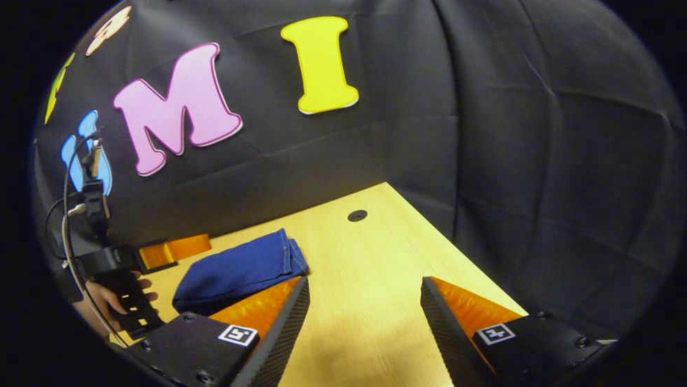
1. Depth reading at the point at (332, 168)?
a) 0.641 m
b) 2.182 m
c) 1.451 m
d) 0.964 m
a
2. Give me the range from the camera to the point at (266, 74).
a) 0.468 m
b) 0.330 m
a
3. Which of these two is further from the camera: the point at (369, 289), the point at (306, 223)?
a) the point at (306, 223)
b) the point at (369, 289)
a
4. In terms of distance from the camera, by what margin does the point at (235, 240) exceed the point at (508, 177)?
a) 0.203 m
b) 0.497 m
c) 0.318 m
a
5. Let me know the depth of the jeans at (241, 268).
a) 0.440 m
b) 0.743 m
a
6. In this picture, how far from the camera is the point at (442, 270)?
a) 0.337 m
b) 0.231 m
a
